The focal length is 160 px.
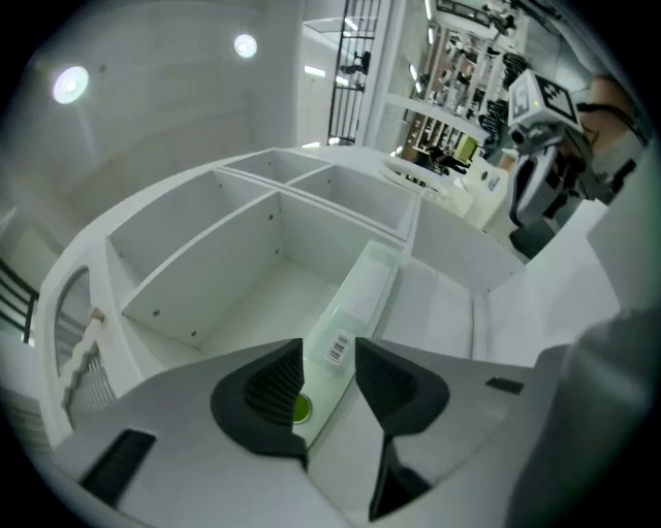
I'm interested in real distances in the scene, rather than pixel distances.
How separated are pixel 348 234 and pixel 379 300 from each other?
0.613 feet

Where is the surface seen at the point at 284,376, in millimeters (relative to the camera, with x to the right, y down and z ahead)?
(-26, 65, 75)

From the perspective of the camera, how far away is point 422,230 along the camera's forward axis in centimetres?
53.1

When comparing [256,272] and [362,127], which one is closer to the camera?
[256,272]

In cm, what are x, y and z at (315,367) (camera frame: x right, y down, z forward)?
(-1.3, 9.5, 12.5)

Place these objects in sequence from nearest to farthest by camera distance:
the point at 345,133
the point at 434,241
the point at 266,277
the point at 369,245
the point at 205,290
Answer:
the point at 369,245 < the point at 205,290 < the point at 266,277 < the point at 434,241 < the point at 345,133

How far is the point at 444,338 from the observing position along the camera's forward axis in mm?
415

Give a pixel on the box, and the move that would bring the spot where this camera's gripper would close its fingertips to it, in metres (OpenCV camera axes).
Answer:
(365, 293), offset (0.033, -0.017, 0.070)

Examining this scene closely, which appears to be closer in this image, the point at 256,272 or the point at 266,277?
the point at 256,272

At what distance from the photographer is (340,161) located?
1.261 meters

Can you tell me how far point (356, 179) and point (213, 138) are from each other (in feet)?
15.018

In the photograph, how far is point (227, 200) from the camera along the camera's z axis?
485 mm

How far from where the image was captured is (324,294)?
0.457m

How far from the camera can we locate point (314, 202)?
326mm

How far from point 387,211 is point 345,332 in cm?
49.9

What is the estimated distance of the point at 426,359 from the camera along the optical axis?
0.200 ft

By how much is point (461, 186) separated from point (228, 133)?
4995 mm

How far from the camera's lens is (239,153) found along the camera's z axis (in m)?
3.514
